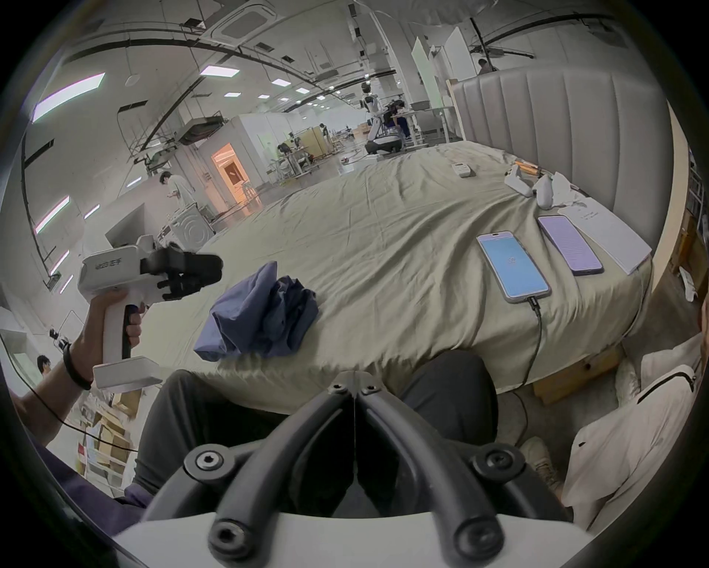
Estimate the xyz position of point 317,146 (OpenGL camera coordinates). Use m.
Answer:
(-1.270, 4.631, -6.023)

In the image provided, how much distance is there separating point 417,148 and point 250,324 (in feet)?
13.742

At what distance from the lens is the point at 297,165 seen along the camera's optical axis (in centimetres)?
553.5

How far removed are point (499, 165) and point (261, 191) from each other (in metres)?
7.054

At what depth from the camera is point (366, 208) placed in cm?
58.0

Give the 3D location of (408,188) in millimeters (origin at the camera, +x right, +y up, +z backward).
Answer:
(166, 292, -587)

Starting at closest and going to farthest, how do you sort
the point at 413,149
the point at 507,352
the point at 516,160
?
the point at 507,352
the point at 516,160
the point at 413,149

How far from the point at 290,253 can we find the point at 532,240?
1.808ft

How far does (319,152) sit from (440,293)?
7.507 metres

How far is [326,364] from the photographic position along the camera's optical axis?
0.257 m

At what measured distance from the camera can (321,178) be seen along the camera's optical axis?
4.020 m

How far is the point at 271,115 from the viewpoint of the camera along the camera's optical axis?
5529 mm

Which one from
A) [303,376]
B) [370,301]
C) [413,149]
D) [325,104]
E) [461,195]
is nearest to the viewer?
[303,376]

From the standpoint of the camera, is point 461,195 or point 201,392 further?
point 461,195

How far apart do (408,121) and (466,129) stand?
418.0cm

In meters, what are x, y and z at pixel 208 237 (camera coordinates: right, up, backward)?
(-2.159, 0.693, -2.561)

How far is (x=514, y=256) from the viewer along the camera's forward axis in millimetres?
262

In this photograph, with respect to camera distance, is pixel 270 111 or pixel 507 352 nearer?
pixel 507 352

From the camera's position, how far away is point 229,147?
5.474 m

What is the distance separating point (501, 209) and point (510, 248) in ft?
0.470

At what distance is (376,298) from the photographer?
1.027 feet

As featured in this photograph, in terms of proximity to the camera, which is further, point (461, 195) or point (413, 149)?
point (413, 149)

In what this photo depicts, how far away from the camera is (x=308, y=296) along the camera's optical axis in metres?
0.343
